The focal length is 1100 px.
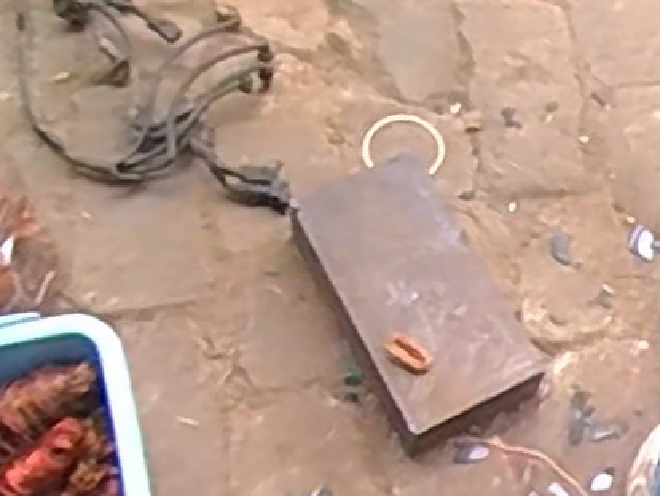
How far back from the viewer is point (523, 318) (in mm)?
936

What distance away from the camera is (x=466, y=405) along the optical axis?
865mm

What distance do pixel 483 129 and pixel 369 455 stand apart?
0.322 m

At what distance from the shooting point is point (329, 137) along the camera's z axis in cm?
103.2

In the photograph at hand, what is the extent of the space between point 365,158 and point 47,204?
282 mm

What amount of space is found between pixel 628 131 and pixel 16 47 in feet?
1.939

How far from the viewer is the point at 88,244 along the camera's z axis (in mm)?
1010

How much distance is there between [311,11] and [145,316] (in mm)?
342

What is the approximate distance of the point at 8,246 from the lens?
0.870 metres

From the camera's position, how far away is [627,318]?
36.56 inches

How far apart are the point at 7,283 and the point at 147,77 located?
0.812 feet

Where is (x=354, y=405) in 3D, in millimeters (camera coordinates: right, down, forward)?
(22, 129, 914)

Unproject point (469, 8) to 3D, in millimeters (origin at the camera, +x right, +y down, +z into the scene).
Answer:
(137, -235, 1068)

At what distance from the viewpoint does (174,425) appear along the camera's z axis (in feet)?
3.036

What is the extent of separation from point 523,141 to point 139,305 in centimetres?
37.3

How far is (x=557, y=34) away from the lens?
1049 millimetres

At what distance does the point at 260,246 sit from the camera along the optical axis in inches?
39.02

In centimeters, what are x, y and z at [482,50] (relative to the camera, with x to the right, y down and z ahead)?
(14.7, -19.1, 105.0)
